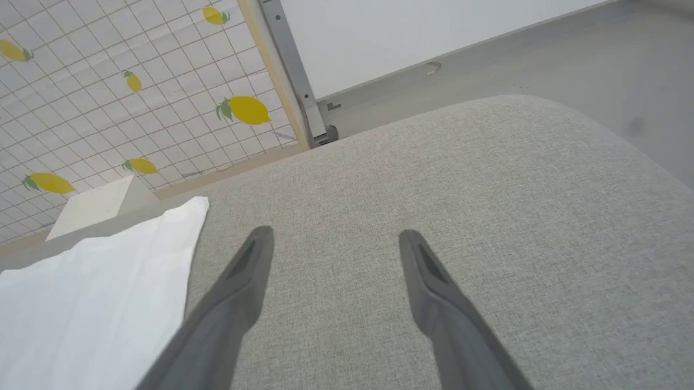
Could you check if the white partition panel at x=428, y=21 is closer to the camera than 200 cm? Yes.
Could you check if the lemon-print gridded sheet at x=72, y=105 is closer to the camera than 200 cm? Yes.
Could you check if the metal post at x=292, y=60 is closer to the camera than 51 cm? No.
